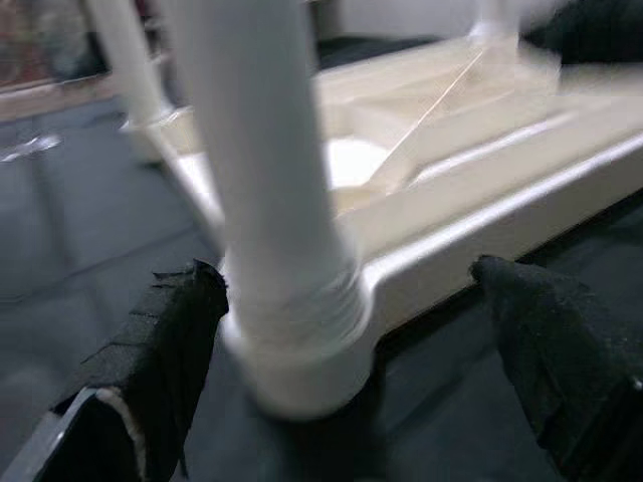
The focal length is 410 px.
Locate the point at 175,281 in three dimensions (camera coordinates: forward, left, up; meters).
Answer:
(0.085, 0.031, -0.010)

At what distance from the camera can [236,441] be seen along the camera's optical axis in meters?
0.161

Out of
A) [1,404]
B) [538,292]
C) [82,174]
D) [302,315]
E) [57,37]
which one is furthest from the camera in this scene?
[57,37]

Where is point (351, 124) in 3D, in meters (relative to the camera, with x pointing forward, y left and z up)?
(0.379, -0.028, 0.106)

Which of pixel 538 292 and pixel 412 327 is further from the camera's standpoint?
pixel 412 327

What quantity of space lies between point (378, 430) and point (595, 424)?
0.109 metres

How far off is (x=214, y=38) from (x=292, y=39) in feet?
0.060

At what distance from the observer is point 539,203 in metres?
0.203

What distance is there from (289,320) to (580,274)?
6.35 inches

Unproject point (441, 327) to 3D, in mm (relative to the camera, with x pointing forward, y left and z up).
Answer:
(193, -58, -44)

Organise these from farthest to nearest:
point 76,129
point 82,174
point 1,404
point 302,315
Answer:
point 76,129
point 82,174
point 1,404
point 302,315

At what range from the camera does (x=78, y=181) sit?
404 millimetres

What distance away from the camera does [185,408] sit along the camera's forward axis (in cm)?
7.7

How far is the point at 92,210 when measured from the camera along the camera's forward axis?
0.346 meters

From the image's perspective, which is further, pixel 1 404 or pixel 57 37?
pixel 57 37

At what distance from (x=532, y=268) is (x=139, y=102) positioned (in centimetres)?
40.3

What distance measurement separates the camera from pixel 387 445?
5.97 inches

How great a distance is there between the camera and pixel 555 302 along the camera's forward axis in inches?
2.88

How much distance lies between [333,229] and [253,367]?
0.058 metres

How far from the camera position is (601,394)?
0.060m

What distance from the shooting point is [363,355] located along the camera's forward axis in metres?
0.156

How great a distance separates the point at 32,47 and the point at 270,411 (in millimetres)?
1097
